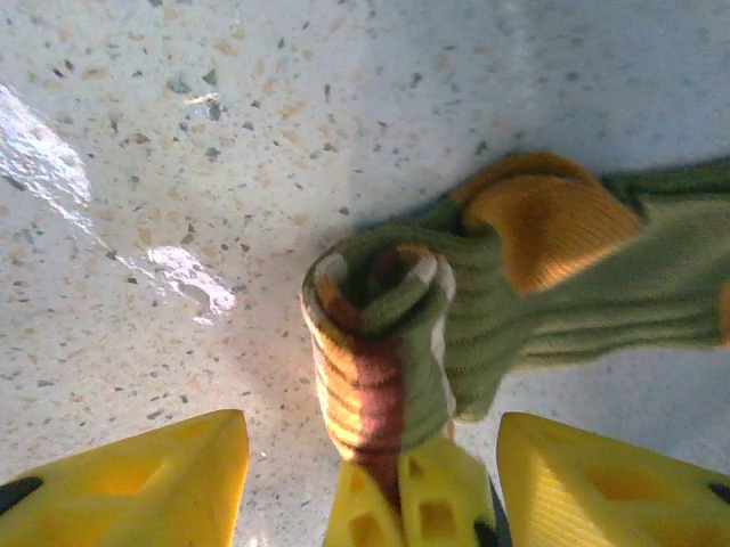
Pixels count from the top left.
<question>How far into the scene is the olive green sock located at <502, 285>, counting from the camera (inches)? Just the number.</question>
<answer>5.3</answer>
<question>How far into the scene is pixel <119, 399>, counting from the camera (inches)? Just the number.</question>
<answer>5.0</answer>
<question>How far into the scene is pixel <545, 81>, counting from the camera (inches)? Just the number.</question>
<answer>4.4</answer>
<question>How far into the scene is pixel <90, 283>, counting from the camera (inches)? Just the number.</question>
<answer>4.1</answer>
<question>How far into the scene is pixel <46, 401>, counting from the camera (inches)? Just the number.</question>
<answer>4.7</answer>
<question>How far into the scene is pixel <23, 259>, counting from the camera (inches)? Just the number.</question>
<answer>3.7</answer>
